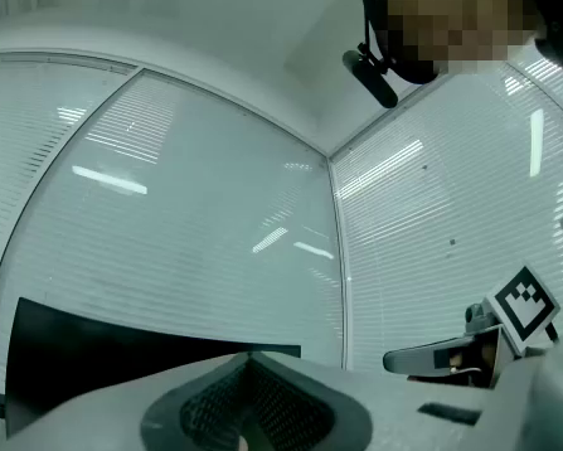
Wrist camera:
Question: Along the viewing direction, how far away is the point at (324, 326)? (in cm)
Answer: approx. 72.0 cm

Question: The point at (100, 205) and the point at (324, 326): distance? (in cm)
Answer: approx. 91.4 cm

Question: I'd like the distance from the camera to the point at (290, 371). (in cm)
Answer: approx. 7.5 cm

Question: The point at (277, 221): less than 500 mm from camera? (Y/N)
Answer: N

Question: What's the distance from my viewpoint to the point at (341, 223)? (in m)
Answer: approx. 1.056 m

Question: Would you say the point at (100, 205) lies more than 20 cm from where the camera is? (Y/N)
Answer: Y

